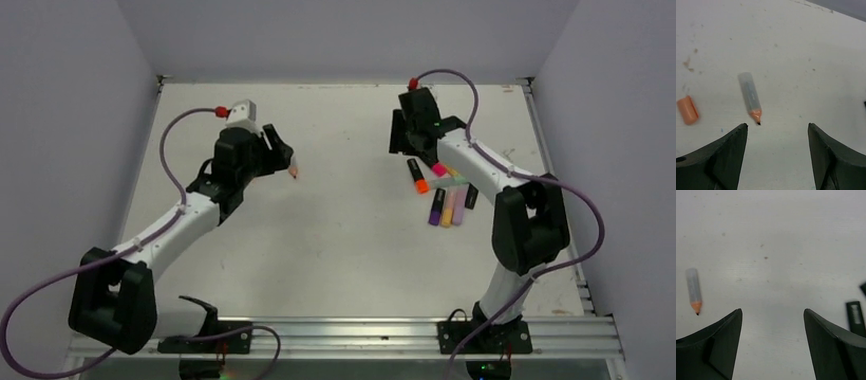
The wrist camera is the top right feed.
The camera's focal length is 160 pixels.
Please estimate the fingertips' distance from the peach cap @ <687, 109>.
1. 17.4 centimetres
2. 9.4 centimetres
1. 17.4 centimetres
